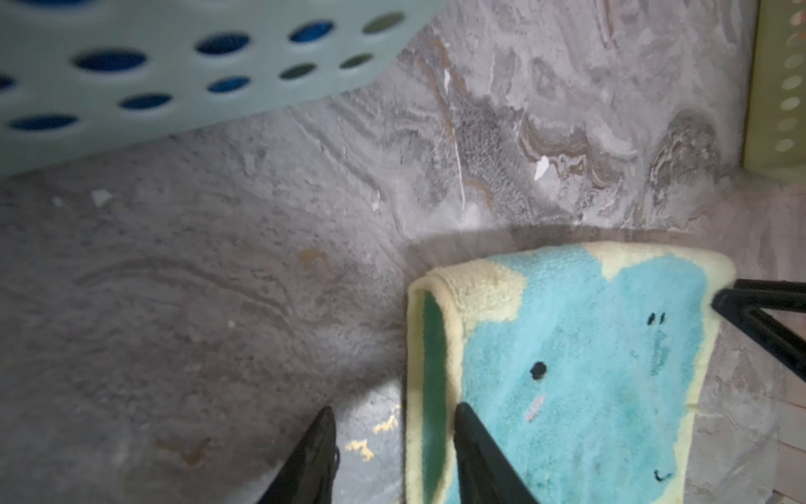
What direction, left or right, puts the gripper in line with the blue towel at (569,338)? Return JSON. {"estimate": "right"}
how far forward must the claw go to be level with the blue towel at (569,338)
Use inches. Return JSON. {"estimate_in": 1.8}
